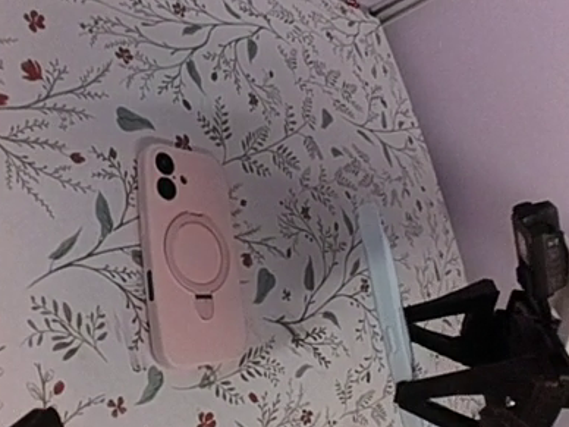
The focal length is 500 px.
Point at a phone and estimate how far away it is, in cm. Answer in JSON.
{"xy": [188, 241], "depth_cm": 33.0}
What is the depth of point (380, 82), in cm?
69.4
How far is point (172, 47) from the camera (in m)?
0.39
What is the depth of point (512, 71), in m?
0.70
